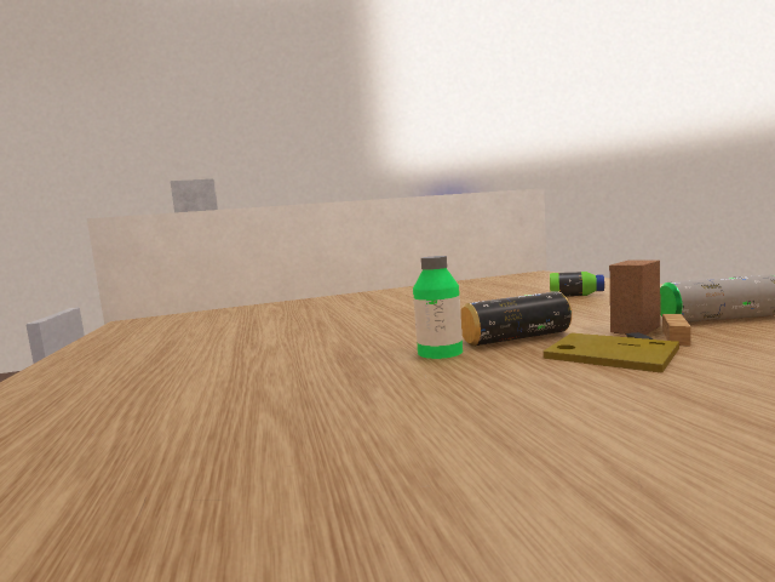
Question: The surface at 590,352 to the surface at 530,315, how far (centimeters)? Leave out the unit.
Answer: 10

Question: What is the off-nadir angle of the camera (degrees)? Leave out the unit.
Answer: 82

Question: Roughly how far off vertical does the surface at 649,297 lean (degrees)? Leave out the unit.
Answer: 0

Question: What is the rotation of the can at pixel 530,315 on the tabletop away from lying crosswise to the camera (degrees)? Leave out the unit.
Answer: 16

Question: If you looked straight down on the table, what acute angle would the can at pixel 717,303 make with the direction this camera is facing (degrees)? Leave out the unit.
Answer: 88

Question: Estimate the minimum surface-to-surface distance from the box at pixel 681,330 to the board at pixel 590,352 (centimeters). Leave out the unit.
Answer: 1

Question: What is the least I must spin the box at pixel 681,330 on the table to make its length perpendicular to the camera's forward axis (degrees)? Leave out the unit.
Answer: 66

